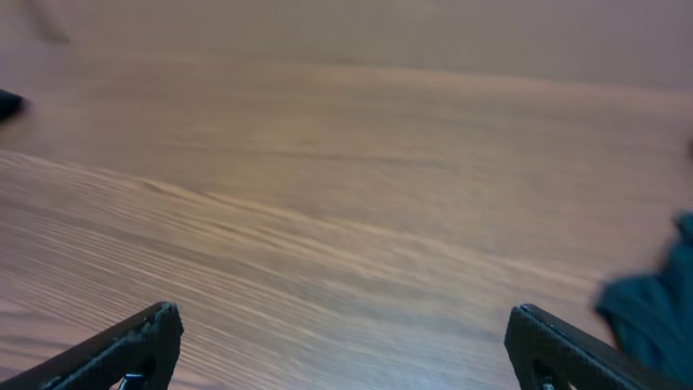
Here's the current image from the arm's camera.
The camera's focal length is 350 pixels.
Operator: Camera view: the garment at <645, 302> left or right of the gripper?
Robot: right
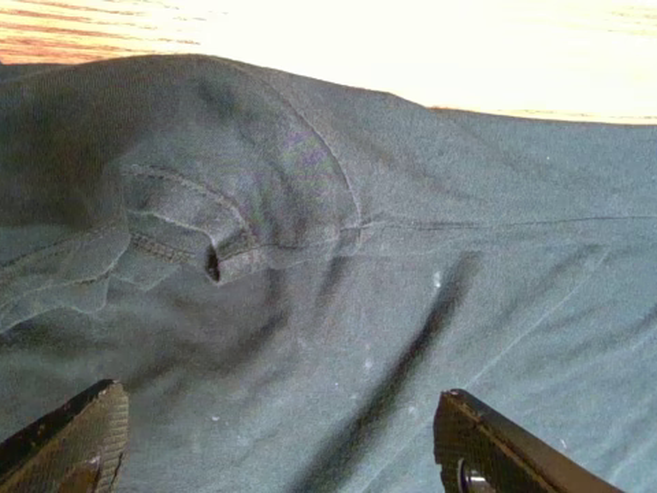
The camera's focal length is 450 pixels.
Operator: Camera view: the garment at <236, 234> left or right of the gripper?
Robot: left
